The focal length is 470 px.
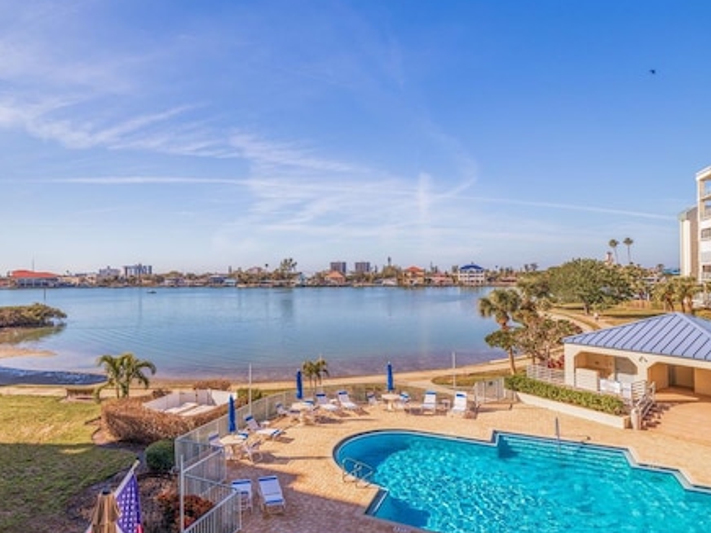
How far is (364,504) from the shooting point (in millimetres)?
11783

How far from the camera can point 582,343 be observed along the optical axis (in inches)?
831

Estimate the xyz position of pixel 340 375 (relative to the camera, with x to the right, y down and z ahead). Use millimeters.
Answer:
(-1273, 8042, 34521)

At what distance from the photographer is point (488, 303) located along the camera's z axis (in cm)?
2876

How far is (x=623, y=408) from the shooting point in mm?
18679

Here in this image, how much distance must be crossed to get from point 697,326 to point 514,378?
702 cm

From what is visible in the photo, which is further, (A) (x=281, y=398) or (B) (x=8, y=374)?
(B) (x=8, y=374)

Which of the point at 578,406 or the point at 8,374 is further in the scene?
the point at 8,374

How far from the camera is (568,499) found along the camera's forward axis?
13.5m

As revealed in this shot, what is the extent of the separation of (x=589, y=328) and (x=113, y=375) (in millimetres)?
43813

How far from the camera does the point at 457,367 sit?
126 ft

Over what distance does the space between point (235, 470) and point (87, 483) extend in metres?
4.13

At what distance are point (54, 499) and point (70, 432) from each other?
6254 mm

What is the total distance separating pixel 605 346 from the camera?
20.6m

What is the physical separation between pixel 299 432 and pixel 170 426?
4.61 meters

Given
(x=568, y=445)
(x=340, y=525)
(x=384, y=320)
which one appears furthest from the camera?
(x=384, y=320)

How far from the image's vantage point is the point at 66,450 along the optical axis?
15.0m

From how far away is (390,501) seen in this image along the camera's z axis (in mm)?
12824

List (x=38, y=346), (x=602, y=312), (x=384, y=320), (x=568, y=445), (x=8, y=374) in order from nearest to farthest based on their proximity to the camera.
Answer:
(x=568, y=445), (x=8, y=374), (x=38, y=346), (x=602, y=312), (x=384, y=320)

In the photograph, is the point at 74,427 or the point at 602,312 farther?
the point at 602,312

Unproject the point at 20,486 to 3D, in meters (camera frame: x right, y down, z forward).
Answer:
(-9.24, 6.10, 11.95)

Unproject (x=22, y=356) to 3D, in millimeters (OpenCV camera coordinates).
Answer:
(-33813, 9173, 44144)

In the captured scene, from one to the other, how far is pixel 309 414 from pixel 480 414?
6973 mm
